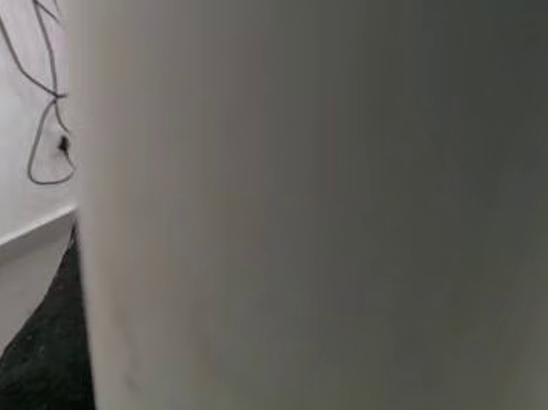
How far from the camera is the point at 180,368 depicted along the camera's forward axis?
54mm

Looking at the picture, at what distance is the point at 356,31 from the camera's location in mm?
42

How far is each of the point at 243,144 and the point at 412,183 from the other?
0.49 inches

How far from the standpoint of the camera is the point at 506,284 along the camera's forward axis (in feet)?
0.164

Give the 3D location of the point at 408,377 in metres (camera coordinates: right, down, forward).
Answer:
(0.011, 0.014, 0.053)

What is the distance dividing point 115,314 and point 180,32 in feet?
0.089

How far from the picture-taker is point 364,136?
44mm

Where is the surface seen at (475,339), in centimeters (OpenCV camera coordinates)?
(1.6, 1.0, 5.2)

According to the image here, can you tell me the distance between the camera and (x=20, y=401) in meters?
0.064

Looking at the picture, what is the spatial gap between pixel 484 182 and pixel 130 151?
27 millimetres

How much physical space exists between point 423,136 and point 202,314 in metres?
0.023

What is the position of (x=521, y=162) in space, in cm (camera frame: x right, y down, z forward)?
(1.7, -0.3, 4.6)

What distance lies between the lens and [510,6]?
4.2 cm

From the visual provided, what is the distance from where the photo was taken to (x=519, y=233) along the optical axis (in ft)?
0.158

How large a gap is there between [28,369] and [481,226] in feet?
0.176

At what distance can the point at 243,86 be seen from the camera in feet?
0.144

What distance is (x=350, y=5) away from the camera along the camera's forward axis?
0.041m

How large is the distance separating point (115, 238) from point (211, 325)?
0.011 metres
